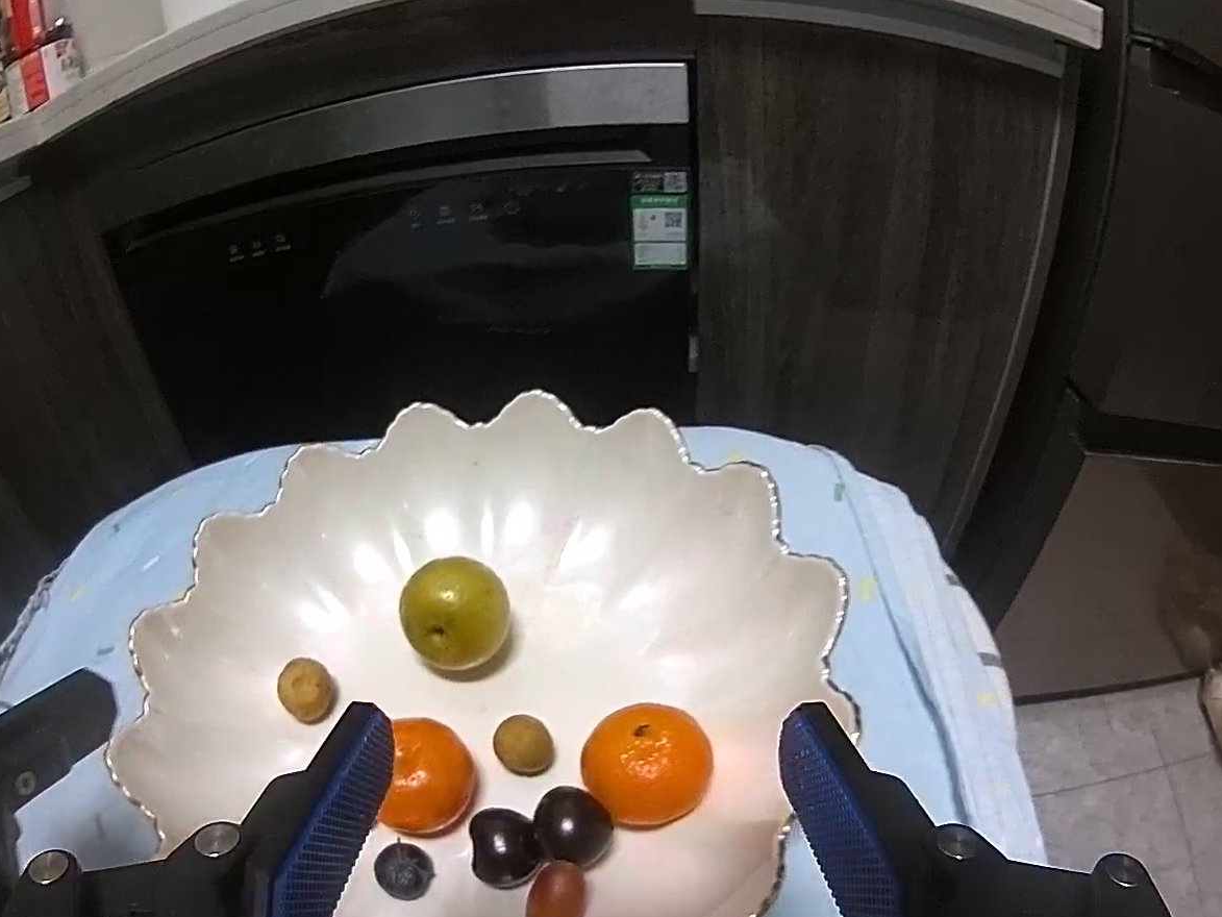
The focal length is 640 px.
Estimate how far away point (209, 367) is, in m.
0.588
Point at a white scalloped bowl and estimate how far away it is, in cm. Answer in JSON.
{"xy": [649, 574], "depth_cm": 29.5}
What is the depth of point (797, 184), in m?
0.434
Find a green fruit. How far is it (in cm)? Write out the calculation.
Location: (452, 608)
Opposite edges: (445, 557), (464, 669)
Apparent size = √((464 - 445)² + (669 - 557)²) = 114 px
Actual size ≈ 4.7 cm
Distance = focal length · actual size / apparent size = 640 · 4.7 / 114 = 26.4 cm
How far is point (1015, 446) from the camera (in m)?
0.551
